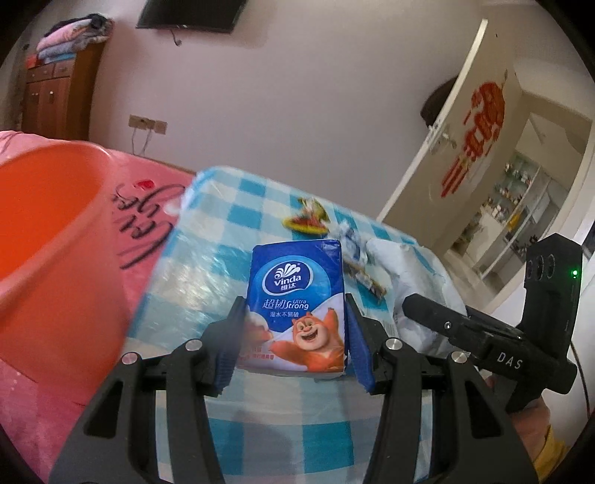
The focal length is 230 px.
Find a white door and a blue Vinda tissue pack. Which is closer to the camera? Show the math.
White door: at (469, 142), depth ≈ 98.7 cm
Blue Vinda tissue pack: at (298, 298), depth ≈ 10.6 cm
Depths: 10.6 < 98.7
Answer: blue Vinda tissue pack
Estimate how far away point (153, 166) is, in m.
0.56
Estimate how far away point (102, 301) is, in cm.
14.8
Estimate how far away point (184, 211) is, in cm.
33.6
